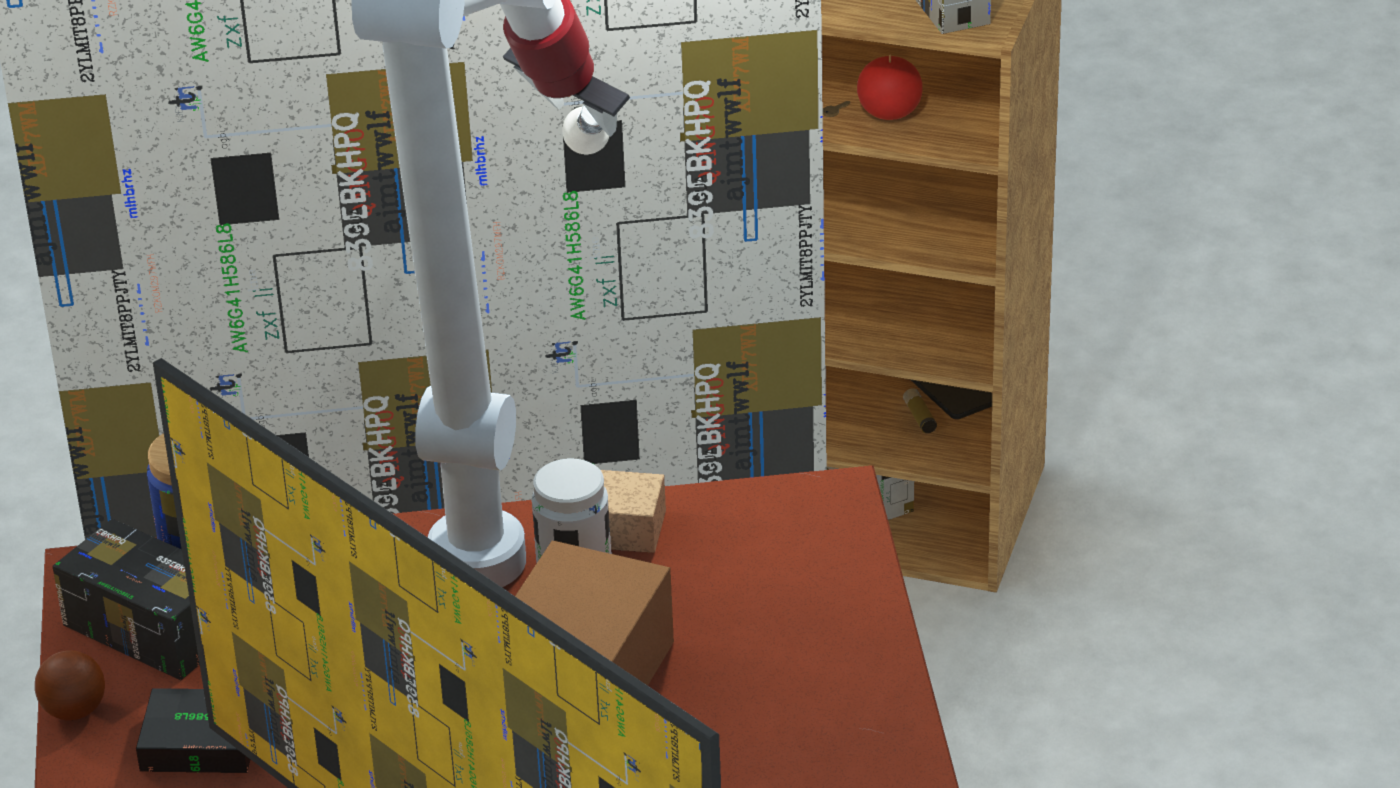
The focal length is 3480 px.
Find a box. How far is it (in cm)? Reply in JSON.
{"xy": [183, 736], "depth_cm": 278.4}
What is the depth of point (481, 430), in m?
2.862
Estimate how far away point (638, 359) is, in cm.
342.9
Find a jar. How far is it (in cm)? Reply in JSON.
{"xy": [570, 506], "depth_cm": 288.8}
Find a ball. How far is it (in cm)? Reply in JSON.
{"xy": [69, 685], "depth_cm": 280.7}
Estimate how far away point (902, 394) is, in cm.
442.0
